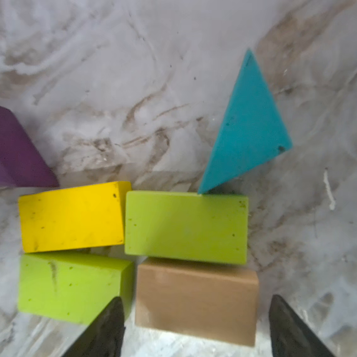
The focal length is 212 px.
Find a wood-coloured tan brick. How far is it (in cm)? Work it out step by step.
Location: (194, 283)
Opposite edges: (135, 295), (258, 307)
Size in pixels = sqrt((258 - 135)^2 + (307 - 295)^2) = 124 px
Real size: about 5.6 cm
Distance from the camera = focal length * real size / size in pixels = 212 * 5.6 / 124 = 9.6 cm
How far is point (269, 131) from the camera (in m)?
0.081
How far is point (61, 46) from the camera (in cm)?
12.7
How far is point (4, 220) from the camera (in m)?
0.135
